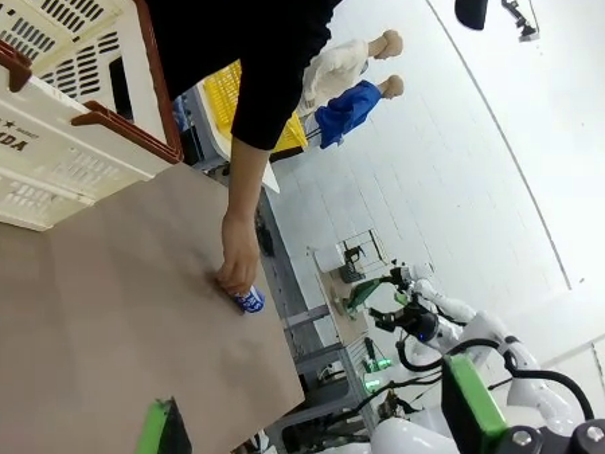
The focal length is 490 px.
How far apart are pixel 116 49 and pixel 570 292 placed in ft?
12.403

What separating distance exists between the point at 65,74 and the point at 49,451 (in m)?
0.460

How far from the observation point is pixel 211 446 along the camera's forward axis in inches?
28.76

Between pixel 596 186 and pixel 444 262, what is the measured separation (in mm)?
1416

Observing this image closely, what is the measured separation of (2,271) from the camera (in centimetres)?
44.4

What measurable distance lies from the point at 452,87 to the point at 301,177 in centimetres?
149.8

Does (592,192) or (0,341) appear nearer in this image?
(0,341)

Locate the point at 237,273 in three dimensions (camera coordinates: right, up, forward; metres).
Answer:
(-0.135, -0.096, 0.999)

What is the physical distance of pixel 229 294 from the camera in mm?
1081

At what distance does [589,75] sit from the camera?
3471 millimetres

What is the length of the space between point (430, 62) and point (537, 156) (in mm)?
1191

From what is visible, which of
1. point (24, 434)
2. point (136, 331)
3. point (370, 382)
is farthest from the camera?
point (370, 382)

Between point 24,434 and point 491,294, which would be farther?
point 491,294

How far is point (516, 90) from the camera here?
3672mm

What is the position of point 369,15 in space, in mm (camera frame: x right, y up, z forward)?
(612, 1910, 4099)

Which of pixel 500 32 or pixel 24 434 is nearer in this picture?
pixel 24 434

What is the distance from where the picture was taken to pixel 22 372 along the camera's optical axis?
0.419 metres

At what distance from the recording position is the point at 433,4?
3.908 meters

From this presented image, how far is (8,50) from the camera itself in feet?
0.872

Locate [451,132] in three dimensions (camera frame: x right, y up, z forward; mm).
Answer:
(1220, 774, 3822)

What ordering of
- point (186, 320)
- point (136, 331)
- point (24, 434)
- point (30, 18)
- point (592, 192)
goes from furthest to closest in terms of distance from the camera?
point (592, 192), point (186, 320), point (136, 331), point (30, 18), point (24, 434)

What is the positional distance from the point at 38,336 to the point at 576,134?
4031 millimetres

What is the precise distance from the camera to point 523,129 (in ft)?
11.933
